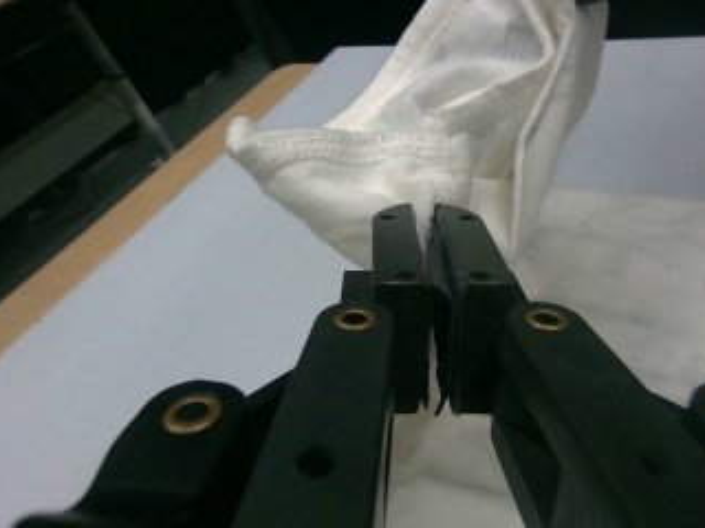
Farther one, the spot at pixel 157,36 or the spot at pixel 692,84?
spot at pixel 157,36
Tell me the distance from the camera to the spot at pixel 34,93. (in metres) Digits only.
1.568
Between the spot at pixel 309,298 and the spot at pixel 170,331, how far is it in metres? Digits only.
0.091
From this vantage point, how far off is the spot at pixel 309,298 in metres? Digits only.
0.289
What's the 3D distance the spot at pixel 558,47 to the spot at pixel 157,36 in metres? Digits only.
2.368
Determine whether the spot at pixel 172,289 is located at a distance greater than 0.2 metres from the camera.
yes
What's the camera depth reading for the spot at pixel 558,47 in metres? Digits only.
0.135
What is the distance between the camera and the spot at pixel 170,331 in metres? Digits only.
0.306
